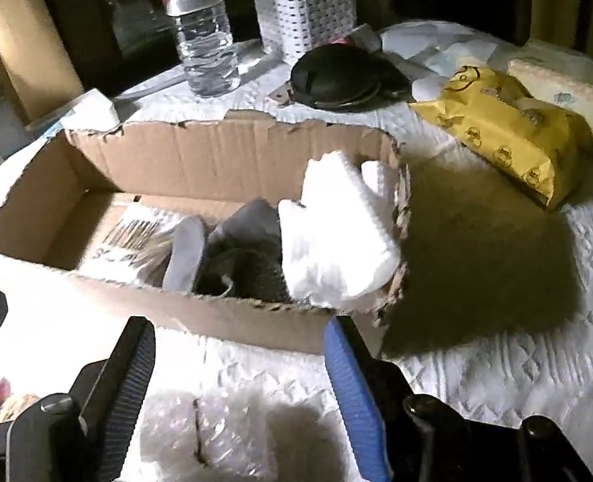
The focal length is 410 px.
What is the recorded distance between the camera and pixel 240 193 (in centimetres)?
30.2

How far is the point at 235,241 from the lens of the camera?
25.2cm

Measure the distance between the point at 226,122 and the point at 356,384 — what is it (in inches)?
8.41

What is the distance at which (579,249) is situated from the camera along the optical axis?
255mm

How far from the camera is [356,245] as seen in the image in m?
0.205

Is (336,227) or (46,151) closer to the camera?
(336,227)

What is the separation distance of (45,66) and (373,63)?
0.349 metres

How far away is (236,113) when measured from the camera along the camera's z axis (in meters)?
0.260

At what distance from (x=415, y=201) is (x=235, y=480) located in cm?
22.3

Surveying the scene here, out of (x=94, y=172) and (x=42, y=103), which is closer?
(x=94, y=172)

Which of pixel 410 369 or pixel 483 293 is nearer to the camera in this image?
pixel 410 369

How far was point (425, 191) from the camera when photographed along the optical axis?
1.002ft

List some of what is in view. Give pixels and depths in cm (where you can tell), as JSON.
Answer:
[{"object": "white perforated basket", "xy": [305, 5], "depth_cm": 39.3}, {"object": "water bottle", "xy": [195, 5]}, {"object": "black round case", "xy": [339, 78], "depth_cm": 35.7}, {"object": "yellow packet", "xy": [506, 132], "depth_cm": 27.5}, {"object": "open cardboard box", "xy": [177, 152], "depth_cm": 28.6}, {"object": "clear plastic packet", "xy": [204, 434]}]

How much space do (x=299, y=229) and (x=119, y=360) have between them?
0.172m

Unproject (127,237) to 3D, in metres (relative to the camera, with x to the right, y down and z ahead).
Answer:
(-0.109, -0.002, 0.252)

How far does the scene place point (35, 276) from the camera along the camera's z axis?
215mm

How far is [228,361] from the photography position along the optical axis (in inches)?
9.09

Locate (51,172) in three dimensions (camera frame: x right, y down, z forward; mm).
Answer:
(-194, -53, 285)
